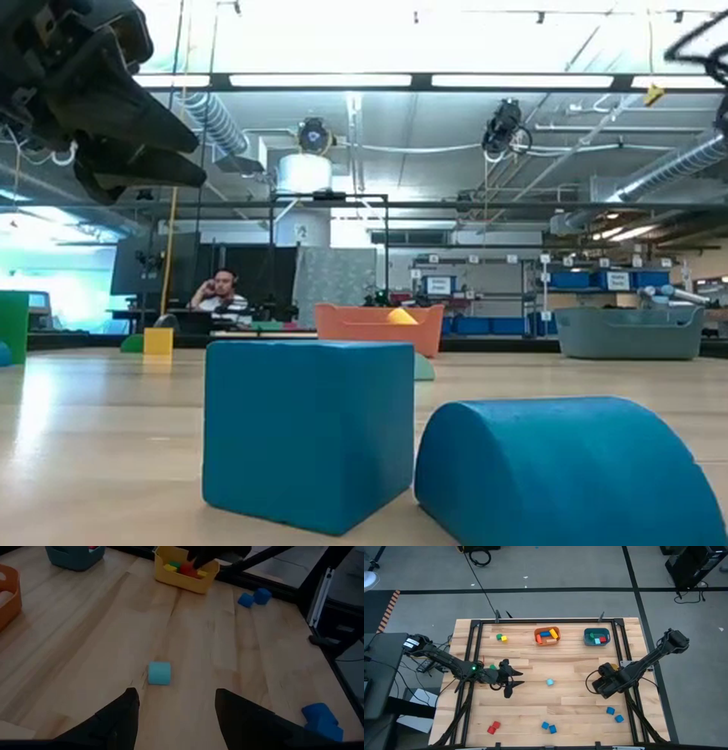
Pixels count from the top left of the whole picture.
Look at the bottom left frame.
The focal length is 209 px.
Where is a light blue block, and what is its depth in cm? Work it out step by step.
Location: (160, 673)
Edges: (159, 661), (159, 684)
Size in pixels = 684 - 661 = 23 px
Real size ~ 3.2 cm
Depth = focal length * real size / size in pixels = 209 * 3.2 / 23 = 29.1 cm
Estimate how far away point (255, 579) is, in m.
0.592
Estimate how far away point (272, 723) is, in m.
0.069
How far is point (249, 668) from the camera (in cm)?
35.1
